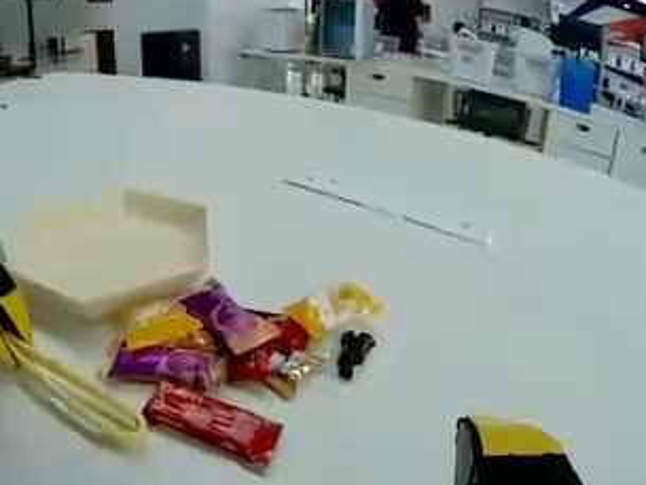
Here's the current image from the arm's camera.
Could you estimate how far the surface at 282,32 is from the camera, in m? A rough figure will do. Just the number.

2.69

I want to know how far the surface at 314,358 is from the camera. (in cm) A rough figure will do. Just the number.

32

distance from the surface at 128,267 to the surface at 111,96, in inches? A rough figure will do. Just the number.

39

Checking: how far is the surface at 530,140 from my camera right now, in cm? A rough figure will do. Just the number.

301

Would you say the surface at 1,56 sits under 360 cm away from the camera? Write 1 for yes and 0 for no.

0

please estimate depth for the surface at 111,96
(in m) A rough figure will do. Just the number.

1.16

